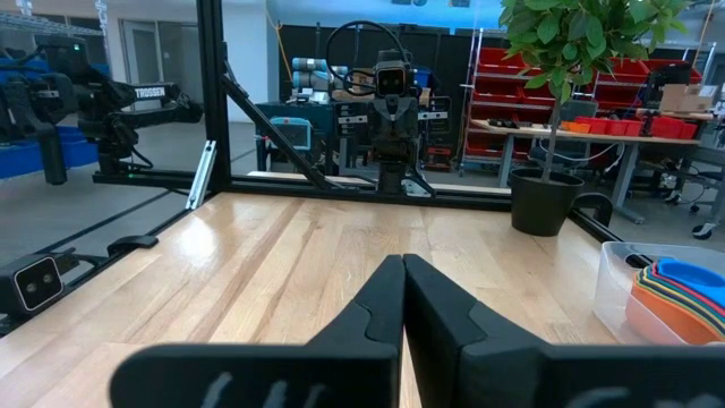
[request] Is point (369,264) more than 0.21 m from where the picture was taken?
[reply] yes
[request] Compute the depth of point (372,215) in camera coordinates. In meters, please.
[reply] The depth of point (372,215) is 0.669 m.
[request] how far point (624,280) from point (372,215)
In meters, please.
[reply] Between point (624,280) and point (372,215), the distance is 0.392 m.
